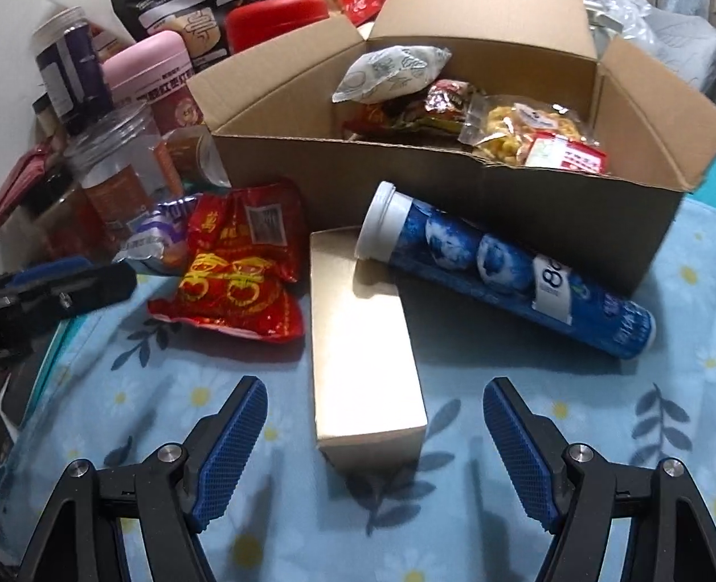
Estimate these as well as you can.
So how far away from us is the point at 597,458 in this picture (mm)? 65 mm
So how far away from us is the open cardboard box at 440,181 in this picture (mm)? 130 mm
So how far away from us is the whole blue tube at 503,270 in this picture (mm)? 124 mm
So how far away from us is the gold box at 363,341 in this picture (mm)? 124 mm
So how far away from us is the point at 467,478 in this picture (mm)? 124 mm
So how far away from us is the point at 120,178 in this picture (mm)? 213 mm
